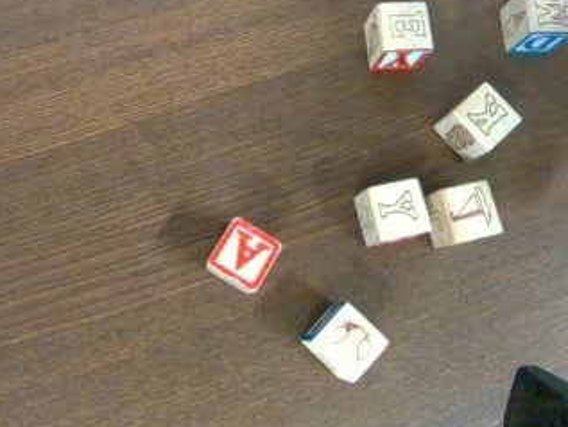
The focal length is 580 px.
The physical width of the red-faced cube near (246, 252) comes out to 31 millimeters.
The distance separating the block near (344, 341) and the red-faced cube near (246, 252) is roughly 69 millimeters.
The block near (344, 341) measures 35 millimeters across.
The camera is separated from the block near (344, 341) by 303 millimeters.
